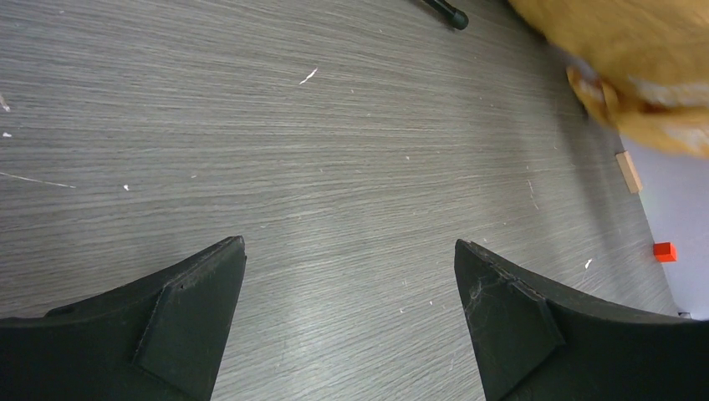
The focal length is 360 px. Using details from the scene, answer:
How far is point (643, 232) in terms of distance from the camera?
634mm

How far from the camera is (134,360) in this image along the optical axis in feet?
0.246

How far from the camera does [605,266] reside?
516 millimetres

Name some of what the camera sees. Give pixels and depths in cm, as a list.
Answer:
- red block (664, 251): 63.5 cm
- bare table (334, 125): 29.4 cm
- wooden block (628, 172): 63.8 cm

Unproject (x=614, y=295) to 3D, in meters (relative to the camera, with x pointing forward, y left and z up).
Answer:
(0.509, -0.370, -0.132)

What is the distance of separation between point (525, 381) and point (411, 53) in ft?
1.152

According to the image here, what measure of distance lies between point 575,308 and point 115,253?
207 millimetres

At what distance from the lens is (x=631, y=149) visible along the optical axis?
70.2cm

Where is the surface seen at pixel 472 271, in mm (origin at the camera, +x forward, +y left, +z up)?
(127, -42, -24)

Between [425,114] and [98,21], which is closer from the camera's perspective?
[98,21]

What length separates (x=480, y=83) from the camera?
440 mm

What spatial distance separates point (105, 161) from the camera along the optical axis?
0.196 metres

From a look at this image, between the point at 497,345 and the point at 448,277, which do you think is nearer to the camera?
the point at 497,345

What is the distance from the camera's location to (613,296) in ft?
1.663

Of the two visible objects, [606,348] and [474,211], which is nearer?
[606,348]

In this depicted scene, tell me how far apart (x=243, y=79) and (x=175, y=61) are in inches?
1.74

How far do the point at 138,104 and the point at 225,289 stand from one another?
0.488ft

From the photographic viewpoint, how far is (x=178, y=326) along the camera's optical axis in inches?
3.68
